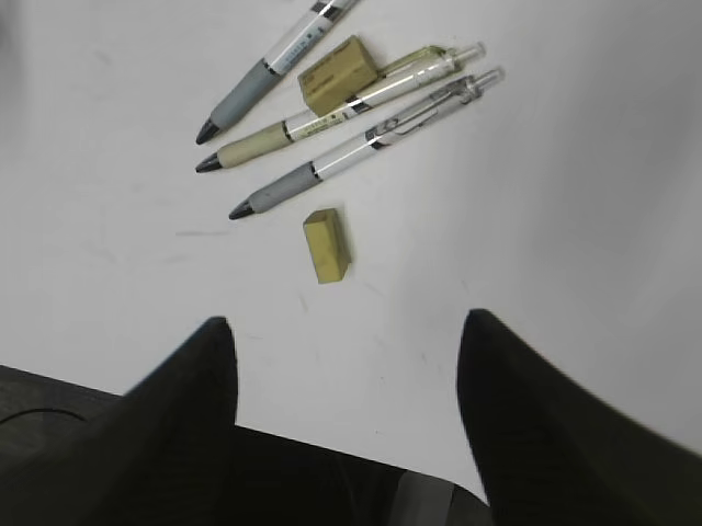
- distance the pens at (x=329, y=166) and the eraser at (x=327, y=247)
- 3.9 cm
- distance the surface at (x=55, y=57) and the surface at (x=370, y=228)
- 17.8 cm
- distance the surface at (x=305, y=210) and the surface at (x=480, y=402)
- 18.2 cm
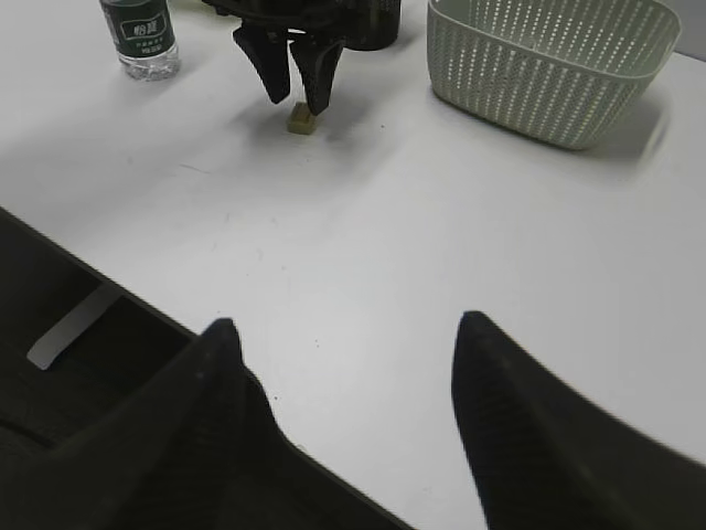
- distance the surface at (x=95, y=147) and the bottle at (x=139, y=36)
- 11.5 cm
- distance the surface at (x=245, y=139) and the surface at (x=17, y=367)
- 91.6 cm
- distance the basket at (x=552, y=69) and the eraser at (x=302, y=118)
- 21.8 cm
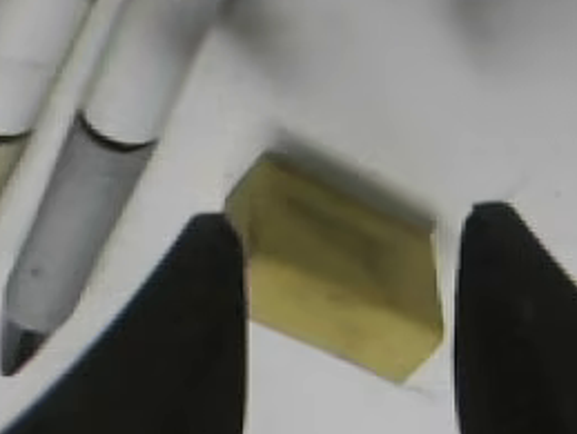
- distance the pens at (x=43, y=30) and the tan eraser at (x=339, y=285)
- 5.2 cm
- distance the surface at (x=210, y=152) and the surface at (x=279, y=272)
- 2.3 cm
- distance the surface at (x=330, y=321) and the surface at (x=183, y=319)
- 6.0 cm
